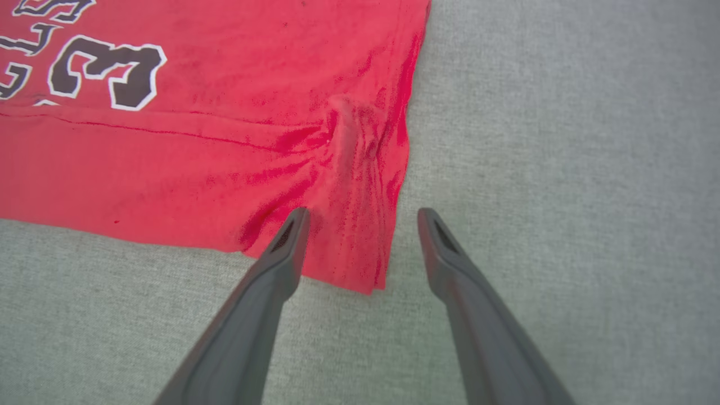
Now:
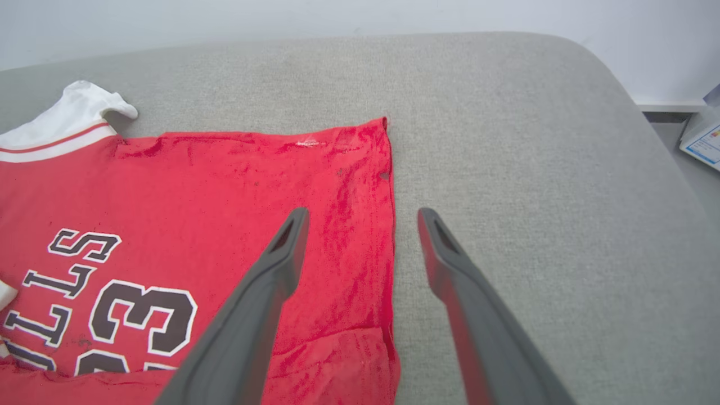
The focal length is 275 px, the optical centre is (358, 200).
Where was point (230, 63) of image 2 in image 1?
out of view
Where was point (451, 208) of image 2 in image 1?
[565, 203]
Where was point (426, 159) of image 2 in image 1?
[534, 111]
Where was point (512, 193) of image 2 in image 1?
[658, 191]
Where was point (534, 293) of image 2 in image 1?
[657, 351]
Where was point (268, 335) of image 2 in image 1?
on the gripper
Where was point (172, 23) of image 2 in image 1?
out of view
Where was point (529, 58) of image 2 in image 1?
out of view
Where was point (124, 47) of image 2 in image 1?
out of view
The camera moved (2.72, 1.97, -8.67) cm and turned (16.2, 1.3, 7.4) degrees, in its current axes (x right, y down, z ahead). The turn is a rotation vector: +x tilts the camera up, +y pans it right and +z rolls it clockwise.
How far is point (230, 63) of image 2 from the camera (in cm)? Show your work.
Match in image 1: out of view, so can't triangulate
Depth ≈ 35.1 cm
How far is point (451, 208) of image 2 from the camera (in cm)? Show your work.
Match in image 1: (565, 203)
Lens distortion: small
Without the rotation = (565, 203) rotated by (-16.2, -1.3, -7.4) degrees = (565, 255)
Parallax in x = 565 - 451 = 114 px
Pixels from centre = 565 - 358 = 207 px
Depth = (focal length × move right - pixels from centre × move ahead) / parallax = (275 × 2.72 - 207 × (-8.67)) / 114 = (748 - (-1794.69)) / 114 = 2542.69 / 114 = 22.3 cm
